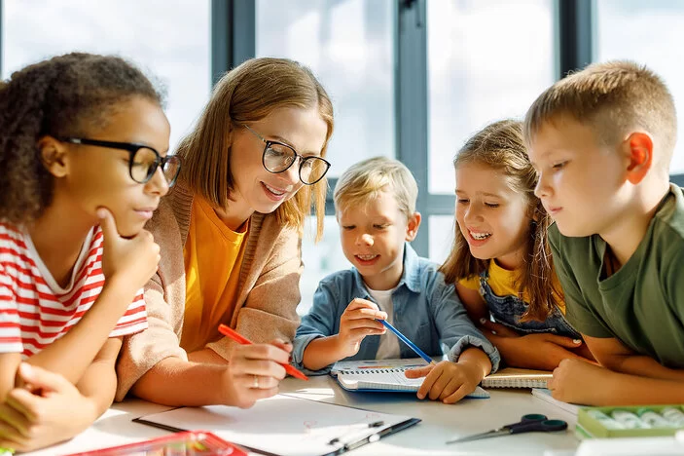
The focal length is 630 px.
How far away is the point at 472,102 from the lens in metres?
2.66

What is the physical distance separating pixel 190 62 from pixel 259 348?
1846 mm

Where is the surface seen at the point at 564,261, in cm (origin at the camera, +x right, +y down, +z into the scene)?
(39, 6, 112)

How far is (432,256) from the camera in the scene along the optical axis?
258cm

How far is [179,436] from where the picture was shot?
0.73 meters

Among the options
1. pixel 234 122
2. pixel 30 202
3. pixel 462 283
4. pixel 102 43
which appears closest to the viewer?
pixel 30 202

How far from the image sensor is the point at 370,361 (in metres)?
1.39

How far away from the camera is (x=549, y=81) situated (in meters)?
2.71

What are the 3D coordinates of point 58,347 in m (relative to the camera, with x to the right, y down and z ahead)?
(-0.35, 0.15, 0.79)

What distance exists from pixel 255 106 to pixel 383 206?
0.46 metres

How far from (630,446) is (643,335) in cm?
43

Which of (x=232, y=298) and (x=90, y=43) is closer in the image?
(x=232, y=298)

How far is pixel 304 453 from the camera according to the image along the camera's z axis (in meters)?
0.75

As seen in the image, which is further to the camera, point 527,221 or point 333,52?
point 333,52

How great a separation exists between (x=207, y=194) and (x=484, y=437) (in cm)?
70

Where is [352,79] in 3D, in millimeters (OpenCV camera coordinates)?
(43, -599, 2555)

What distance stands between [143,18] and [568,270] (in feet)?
6.64

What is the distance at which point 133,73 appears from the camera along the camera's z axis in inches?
35.2

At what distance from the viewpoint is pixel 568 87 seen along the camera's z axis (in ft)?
3.25

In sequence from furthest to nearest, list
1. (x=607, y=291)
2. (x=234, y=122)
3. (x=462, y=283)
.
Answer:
(x=462, y=283), (x=234, y=122), (x=607, y=291)

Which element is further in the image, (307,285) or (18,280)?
(307,285)

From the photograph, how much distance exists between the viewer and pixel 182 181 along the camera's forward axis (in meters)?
1.23

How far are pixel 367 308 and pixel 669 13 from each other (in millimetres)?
1928
